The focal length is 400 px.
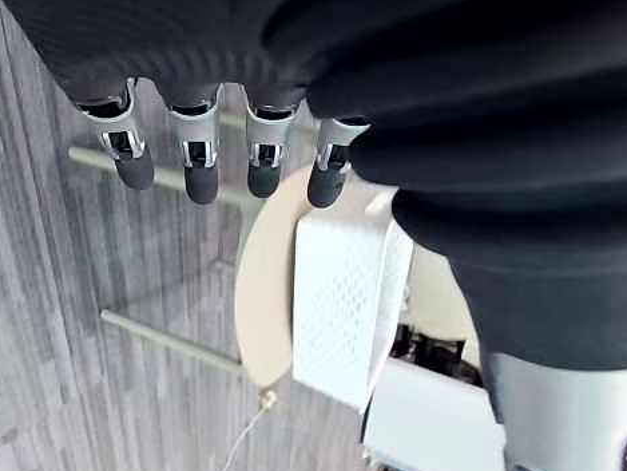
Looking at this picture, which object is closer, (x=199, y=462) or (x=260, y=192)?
(x=260, y=192)

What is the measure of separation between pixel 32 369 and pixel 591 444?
0.936m

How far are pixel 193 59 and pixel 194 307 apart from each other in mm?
1121

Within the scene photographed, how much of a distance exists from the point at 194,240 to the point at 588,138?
1058mm

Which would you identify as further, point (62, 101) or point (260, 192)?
point (62, 101)

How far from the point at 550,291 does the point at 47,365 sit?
960mm

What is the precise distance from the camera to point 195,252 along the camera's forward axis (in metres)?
1.069

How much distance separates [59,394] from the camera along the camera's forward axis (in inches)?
32.53

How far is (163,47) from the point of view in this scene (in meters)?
0.074

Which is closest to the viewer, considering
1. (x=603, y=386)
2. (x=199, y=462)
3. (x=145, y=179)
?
(x=603, y=386)

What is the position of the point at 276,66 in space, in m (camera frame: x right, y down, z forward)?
(-0.007, -0.031, 0.076)

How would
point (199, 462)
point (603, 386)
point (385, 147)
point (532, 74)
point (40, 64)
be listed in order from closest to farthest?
point (532, 74) < point (385, 147) < point (603, 386) < point (40, 64) < point (199, 462)

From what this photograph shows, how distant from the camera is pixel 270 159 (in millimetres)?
156

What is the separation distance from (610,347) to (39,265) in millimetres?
866

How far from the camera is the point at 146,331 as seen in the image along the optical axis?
35.63 inches

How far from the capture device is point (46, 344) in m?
0.777

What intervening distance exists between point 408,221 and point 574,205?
28mm

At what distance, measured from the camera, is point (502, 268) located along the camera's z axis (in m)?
0.080

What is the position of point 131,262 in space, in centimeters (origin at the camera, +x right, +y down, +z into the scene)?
(-42.3, 6.4, 90.3)

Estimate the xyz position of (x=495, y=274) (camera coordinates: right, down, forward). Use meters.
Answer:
(0.037, 0.008, 0.086)

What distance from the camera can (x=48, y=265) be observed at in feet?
2.445

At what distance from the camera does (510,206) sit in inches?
3.04

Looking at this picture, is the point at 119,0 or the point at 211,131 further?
the point at 211,131
